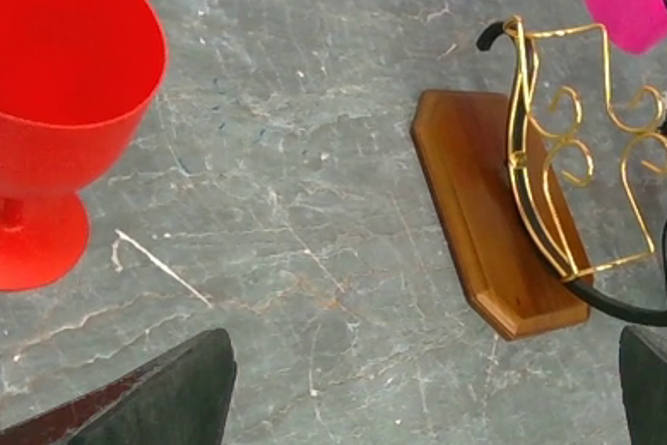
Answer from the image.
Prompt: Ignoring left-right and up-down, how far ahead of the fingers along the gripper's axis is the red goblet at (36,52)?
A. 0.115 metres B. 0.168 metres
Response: B

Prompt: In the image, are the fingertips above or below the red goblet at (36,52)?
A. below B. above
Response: A

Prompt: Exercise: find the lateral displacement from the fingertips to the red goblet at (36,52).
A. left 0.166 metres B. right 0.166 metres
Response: A

